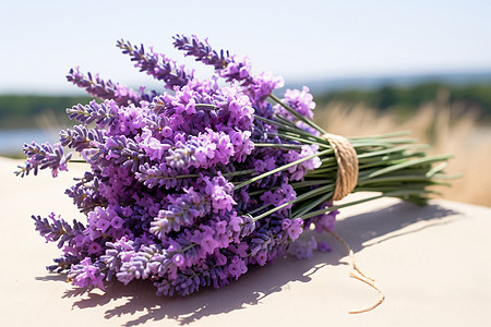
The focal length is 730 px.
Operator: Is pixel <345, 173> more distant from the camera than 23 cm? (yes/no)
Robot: Yes
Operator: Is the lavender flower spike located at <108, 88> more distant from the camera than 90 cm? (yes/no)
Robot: No
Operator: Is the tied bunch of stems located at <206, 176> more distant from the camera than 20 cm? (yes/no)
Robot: Yes
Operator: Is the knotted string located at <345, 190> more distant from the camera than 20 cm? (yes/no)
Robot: Yes
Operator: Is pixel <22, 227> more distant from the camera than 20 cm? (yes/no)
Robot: Yes
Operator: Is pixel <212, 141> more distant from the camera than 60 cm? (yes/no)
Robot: No
